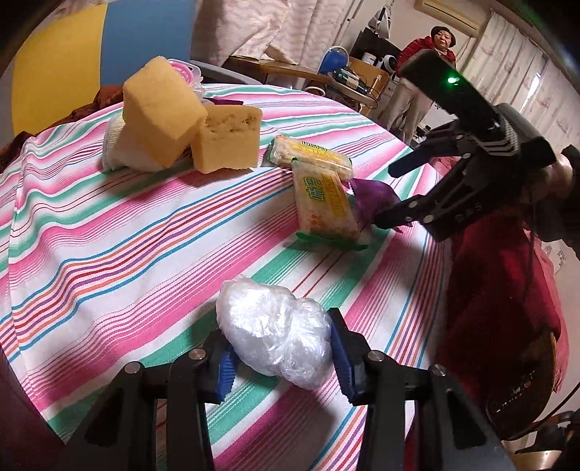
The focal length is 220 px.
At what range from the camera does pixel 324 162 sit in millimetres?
225

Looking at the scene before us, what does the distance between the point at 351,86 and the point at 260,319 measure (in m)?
1.729

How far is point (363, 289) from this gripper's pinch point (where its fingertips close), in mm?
63

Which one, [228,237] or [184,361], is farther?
[228,237]

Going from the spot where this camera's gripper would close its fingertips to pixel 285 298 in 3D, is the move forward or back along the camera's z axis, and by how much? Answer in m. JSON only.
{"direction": "back", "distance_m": 0.026}

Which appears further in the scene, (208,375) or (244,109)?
(244,109)

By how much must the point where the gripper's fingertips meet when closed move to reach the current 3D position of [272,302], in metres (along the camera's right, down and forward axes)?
(-0.006, -0.012, -0.029)

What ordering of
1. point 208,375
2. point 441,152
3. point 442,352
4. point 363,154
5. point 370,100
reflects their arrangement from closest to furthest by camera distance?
point 208,375, point 442,352, point 441,152, point 363,154, point 370,100

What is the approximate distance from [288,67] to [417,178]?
0.807 metres

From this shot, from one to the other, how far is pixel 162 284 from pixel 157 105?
4.34 inches

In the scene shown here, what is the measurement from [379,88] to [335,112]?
1659 mm

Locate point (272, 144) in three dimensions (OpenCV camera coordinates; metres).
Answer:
(-0.015, -0.126, 0.235)

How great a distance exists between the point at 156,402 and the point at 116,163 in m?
0.196

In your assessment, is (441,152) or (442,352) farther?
(441,152)

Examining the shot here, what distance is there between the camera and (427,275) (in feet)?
0.623

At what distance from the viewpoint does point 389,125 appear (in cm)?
162.2

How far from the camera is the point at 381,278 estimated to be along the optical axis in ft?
0.551

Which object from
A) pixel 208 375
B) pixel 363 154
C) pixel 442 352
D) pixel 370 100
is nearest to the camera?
pixel 208 375

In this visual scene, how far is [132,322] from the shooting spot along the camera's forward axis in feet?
0.311

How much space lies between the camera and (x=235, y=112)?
15.8 centimetres

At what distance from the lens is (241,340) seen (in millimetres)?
88

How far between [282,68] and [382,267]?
93.5cm

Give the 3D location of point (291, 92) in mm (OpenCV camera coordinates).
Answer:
(15, -403, 455)

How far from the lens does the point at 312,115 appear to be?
15.09 inches

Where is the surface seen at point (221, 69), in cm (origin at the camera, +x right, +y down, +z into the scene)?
(-22.3, -64.4, 55.8)

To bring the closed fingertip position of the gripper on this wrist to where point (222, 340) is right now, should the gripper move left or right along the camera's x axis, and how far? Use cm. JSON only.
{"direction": "left", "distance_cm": 2.7}

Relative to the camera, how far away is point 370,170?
298 millimetres
